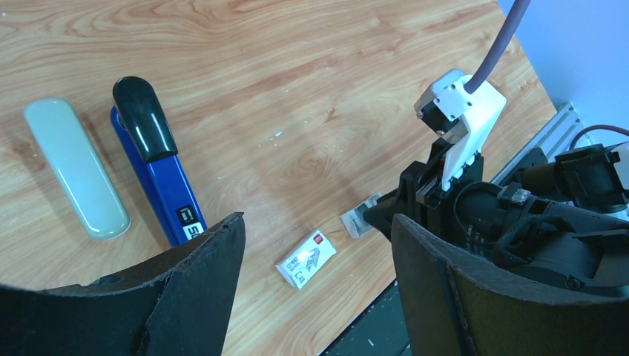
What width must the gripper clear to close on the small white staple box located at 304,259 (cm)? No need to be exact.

I'd estimate 3 cm.

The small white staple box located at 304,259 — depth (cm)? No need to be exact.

About 31 cm from the camera.

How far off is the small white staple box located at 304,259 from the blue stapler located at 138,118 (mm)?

About 186 mm, straight-line.

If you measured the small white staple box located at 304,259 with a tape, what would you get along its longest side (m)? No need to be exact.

0.06 m or so.

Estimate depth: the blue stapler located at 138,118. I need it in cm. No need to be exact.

The depth is 23 cm.

